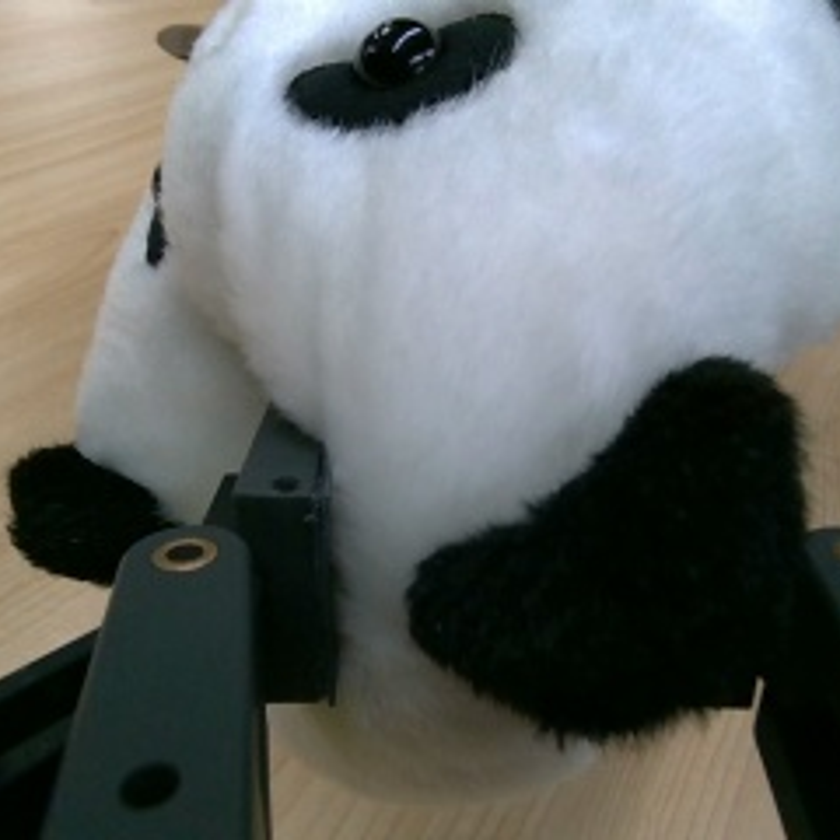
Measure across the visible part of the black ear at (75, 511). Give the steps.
True size ≈ 1.7 cm
Opposite edges: (29, 558), (113, 474)
Size in pixels = √((113 - 29)² + (558 - 474)²) = 119 px
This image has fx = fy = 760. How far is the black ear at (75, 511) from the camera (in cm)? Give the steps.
Depth = focal length × true size / size in pixels = 760 × 1.7 / 119 = 10.9 cm
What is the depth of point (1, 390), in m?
0.229
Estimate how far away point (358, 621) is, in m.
0.088
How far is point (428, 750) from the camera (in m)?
0.094
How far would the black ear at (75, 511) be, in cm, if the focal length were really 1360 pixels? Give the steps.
Depth = focal length × true size / size in pixels = 1360 × 1.7 / 119 = 19.4 cm
